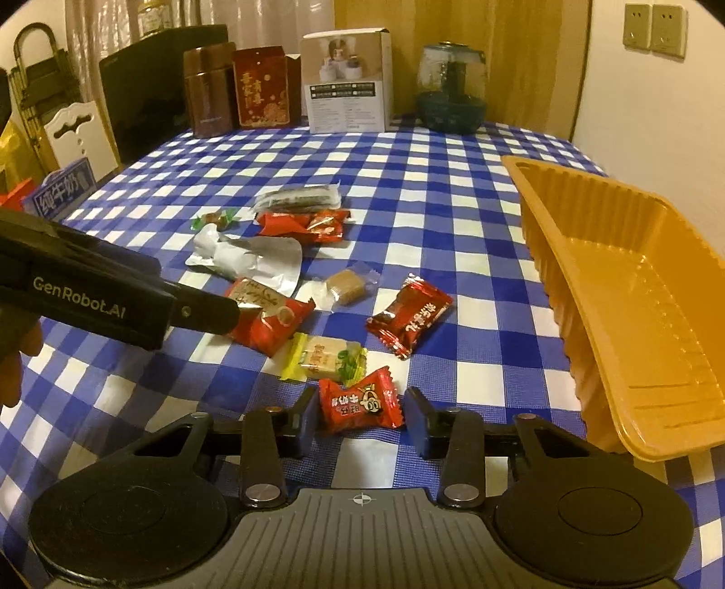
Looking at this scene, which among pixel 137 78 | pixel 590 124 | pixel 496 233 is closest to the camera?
pixel 496 233

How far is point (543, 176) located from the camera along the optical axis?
0.26 metres

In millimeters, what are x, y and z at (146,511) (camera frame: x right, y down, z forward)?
(-38, 36, 44)

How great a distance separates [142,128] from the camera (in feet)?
2.43

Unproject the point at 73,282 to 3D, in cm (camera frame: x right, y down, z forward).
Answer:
(-8.4, -0.9, 7.3)

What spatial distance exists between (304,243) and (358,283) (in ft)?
0.24

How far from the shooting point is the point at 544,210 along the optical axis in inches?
7.42

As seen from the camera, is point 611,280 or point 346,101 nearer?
point 611,280

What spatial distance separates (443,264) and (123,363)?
244 mm

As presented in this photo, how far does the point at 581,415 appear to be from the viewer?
0.508 feet

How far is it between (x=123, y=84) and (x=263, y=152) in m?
0.69

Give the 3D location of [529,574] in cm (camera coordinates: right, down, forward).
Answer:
(2.5, 3.9, 3.5)

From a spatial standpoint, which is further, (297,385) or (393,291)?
(393,291)

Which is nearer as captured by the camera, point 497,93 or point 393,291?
point 393,291

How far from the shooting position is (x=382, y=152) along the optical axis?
0.44 m

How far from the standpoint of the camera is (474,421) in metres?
0.09

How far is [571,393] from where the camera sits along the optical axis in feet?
0.55

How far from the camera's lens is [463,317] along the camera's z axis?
8.37 inches

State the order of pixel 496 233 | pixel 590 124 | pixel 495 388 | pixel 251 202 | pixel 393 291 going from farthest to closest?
1. pixel 590 124
2. pixel 251 202
3. pixel 496 233
4. pixel 393 291
5. pixel 495 388

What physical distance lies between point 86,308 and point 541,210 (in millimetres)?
235

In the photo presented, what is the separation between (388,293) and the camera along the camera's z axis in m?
0.23

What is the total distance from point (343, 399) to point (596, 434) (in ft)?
0.43

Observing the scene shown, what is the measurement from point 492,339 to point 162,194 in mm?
425
